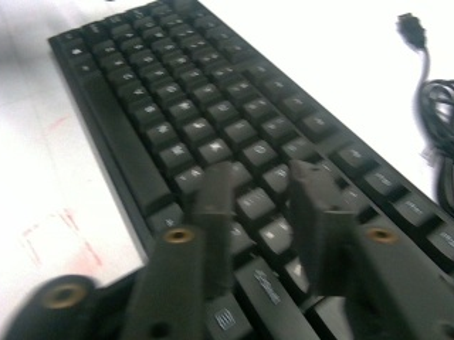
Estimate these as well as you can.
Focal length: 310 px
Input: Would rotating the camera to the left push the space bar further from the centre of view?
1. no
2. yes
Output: 1.
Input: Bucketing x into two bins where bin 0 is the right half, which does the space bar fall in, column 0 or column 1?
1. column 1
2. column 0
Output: 1.
